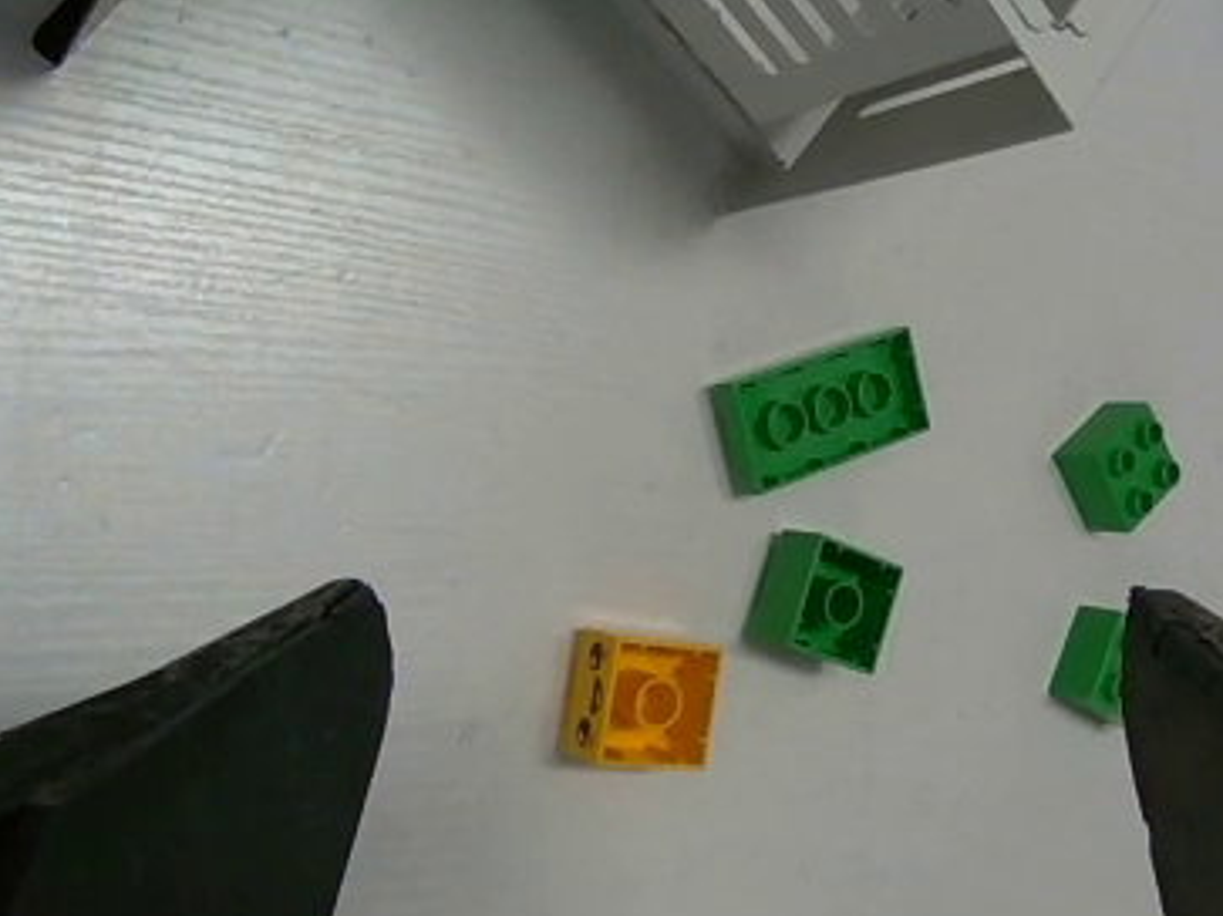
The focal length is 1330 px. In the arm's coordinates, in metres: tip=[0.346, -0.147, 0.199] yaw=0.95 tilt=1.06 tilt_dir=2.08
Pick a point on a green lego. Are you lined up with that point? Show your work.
Green lego: pixel (847, 402)
Where the gripper would land, going straight down: (274, 556)
Gap right in the image ≈ 0.152 m
Gap up in the image ≈ 0.041 m
Image right, in the arm's axes = (cos(yaw), sin(yaw)) = (cos(0.95), sin(0.95)) = (0.582, 0.813)
Image up, in the arm's axes = (-sin(yaw), cos(yaw)) = (-0.813, 0.582)
Move = gap right × image right + gap up × image up = 0.152 × (0.582, 0.813) + 0.041 × (-0.813, 0.582) = (0.055, 0.147) m
New position = tip + move = (0.346, -0.147) + (0.055, 0.147) = (0.401, 0.000) m
Distance to move = √(0.055² + 0.147²) = 0.157 m
Lined up (within 0.02 m)? 0.157 ≥ 0.02, so no
